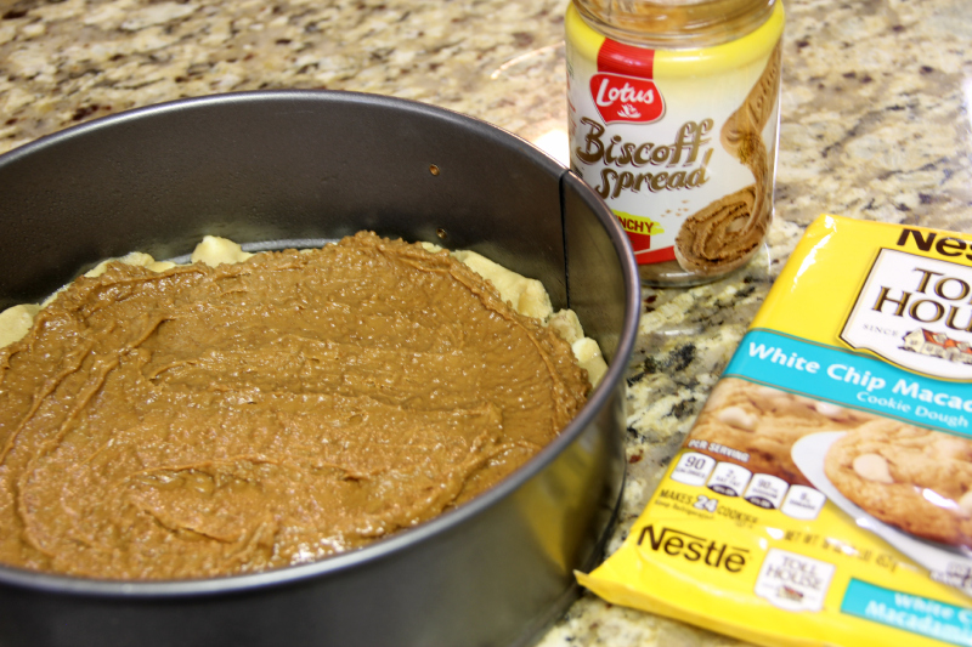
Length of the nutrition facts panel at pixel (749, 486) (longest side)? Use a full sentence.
Measured along its longest side, the nutrition facts panel at pixel (749, 486) is about 5 cm.
